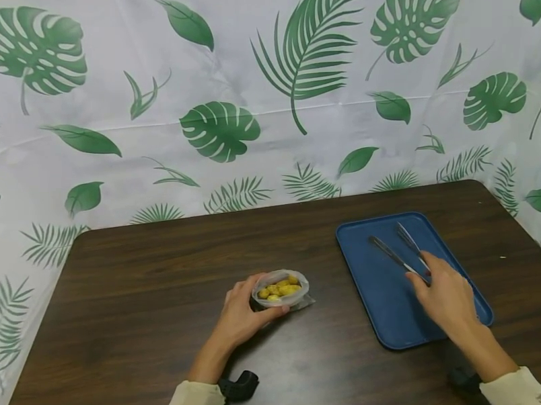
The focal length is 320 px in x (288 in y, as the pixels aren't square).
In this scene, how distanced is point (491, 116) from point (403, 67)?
0.292m

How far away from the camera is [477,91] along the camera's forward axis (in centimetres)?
64.6

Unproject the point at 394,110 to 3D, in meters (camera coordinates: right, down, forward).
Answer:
(0.263, -0.218, 0.655)

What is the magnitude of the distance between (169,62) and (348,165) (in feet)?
1.403

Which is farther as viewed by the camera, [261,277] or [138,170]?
[138,170]

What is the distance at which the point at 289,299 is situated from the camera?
0.566 metres

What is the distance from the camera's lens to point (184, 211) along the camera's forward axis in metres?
0.795

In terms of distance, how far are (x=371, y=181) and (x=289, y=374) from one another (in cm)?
51.1

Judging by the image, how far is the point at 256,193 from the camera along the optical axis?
78.0 centimetres

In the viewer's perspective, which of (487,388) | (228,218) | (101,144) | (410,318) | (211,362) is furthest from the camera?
(228,218)

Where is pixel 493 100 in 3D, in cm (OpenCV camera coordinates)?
(50.0, -25.6, 66.3)

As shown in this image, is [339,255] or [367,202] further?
[367,202]

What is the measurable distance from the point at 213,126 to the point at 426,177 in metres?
0.548

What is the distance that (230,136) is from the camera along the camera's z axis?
2.183 feet

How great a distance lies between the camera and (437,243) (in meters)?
0.647

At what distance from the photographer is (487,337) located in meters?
0.412

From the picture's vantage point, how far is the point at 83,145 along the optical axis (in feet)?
2.133

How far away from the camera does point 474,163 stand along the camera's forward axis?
79.5 centimetres

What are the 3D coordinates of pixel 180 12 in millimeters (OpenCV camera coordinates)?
(-131, -314, 504)

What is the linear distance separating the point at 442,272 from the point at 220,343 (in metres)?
0.365

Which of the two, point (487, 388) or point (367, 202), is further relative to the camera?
point (367, 202)

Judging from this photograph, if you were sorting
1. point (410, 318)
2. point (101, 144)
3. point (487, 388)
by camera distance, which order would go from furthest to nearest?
point (101, 144)
point (410, 318)
point (487, 388)

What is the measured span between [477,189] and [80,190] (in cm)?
94.2
